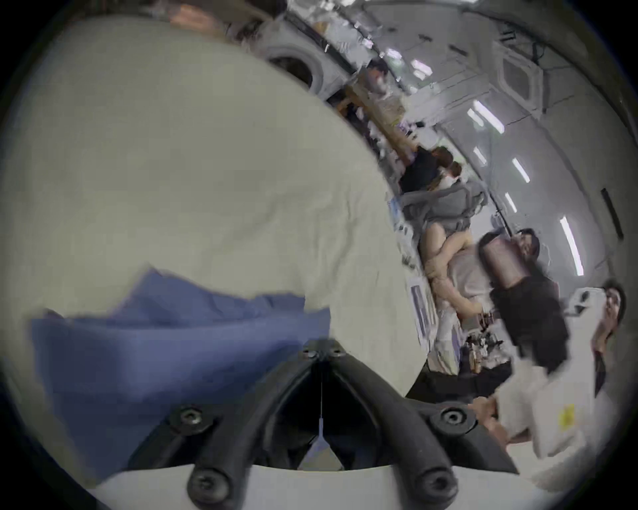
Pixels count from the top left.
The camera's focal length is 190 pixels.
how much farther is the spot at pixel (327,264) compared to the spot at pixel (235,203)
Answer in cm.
Around 9.0 cm.
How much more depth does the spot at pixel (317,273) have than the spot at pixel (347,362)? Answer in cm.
Around 21.3 cm.
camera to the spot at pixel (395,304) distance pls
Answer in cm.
Around 45.1 cm.
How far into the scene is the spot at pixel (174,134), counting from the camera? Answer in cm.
Around 19.4 cm.
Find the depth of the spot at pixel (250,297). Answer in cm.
Around 19.6 cm.
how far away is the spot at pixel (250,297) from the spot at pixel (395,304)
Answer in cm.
Around 38.2 cm.
